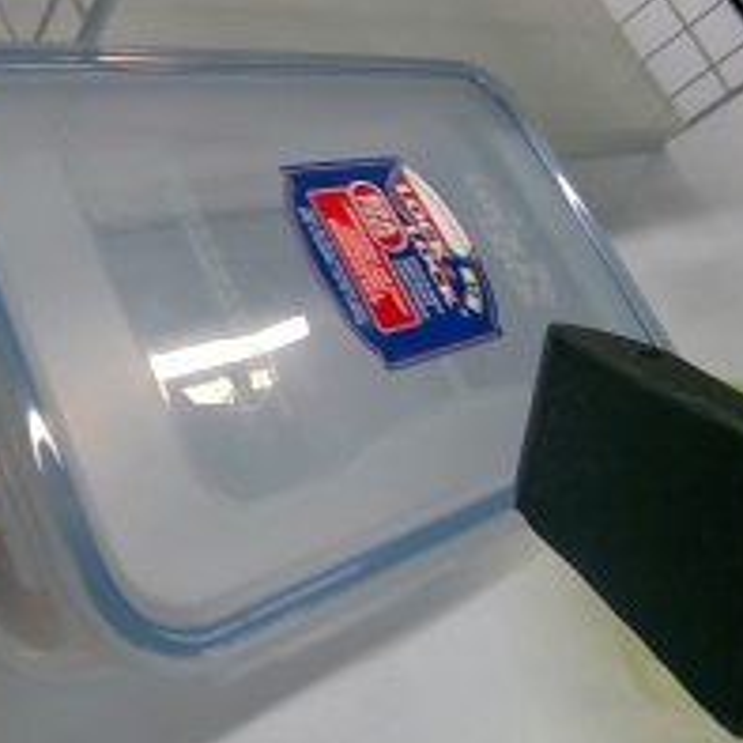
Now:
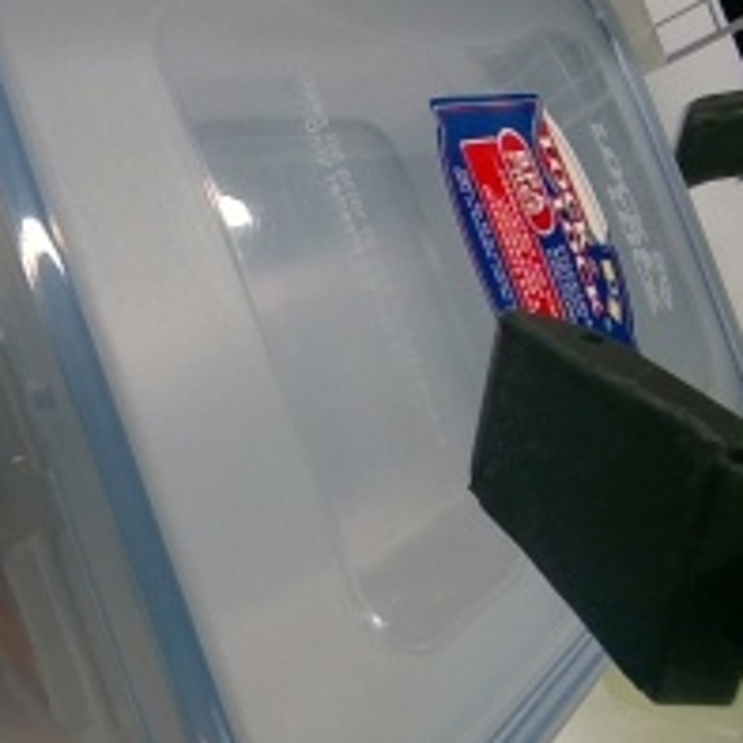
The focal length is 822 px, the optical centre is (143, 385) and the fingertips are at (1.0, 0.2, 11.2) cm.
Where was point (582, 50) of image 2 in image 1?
[471, 124]
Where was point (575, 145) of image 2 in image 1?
[440, 190]
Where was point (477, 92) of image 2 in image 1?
[331, 159]
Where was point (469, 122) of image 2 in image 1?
[319, 179]
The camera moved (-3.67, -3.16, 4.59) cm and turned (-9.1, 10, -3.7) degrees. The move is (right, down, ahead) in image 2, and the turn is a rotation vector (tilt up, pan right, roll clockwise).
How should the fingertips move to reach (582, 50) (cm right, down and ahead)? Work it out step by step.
In image 1: (471, 124)
Lens distortion: small
Without the rotation = (471, 124) rotated by (9.1, -10, 3.7) degrees = (349, 9)
Disparity in x = 349 - 582 = -233 px
Pixels from centre = 349 - 143 = 206 px
Depth = (focal length · move right - pixels from centre · move ahead) / disparity = (822 · (-3.67) - 206 · 4.59) / (-233) = (-3016.74 - 945.54) / (-233) = -3962.28 / (-233) = 17.0 cm
Right of the camera = (x - centre x) · depth / focal length = (582 - 143) · 17.0 / 822 = 9.1 cm
Down from the camera = (y - centre y) · depth / focal length = (50 - 385) · 17.0 / 822 = -6.9 cm
From the fingertips = (right, down, depth) - fingertips = (9.1, -6.9, 17.0) - (1.0, 0.2, 11.2) = (8.1, -7.1, 5.8) cm
Between the fingers? no
